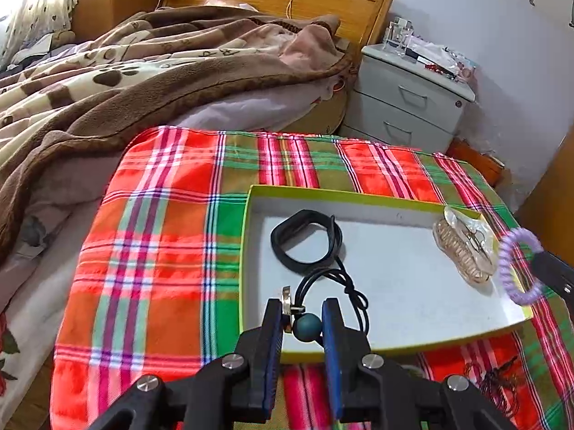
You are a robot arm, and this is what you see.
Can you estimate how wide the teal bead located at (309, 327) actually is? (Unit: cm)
Just about 1.3 centimetres.
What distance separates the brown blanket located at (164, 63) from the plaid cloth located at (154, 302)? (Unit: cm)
It comes to 70.6 centimetres.
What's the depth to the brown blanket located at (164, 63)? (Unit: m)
Its depth is about 0.592 metres.
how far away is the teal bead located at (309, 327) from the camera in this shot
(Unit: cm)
The teal bead located at (309, 327) sits about 11.9 centimetres away.
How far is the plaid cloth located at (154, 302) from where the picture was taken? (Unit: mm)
Around 184 millimetres.
